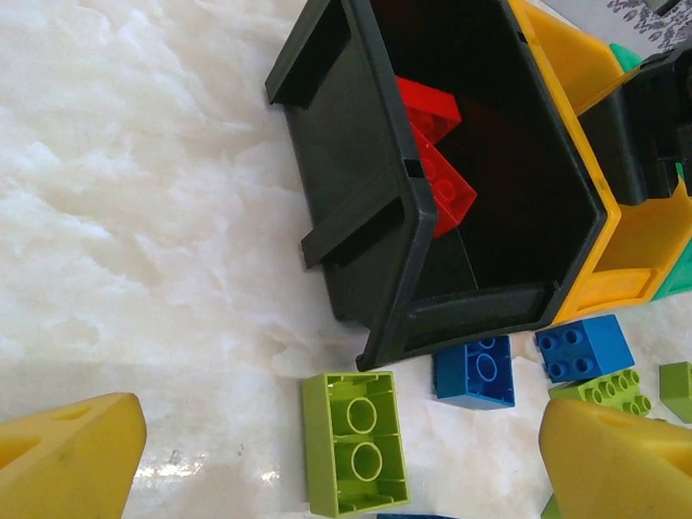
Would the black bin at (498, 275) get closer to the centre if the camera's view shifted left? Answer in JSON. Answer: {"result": "no"}
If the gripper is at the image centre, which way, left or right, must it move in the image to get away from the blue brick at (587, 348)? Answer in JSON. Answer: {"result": "left"}
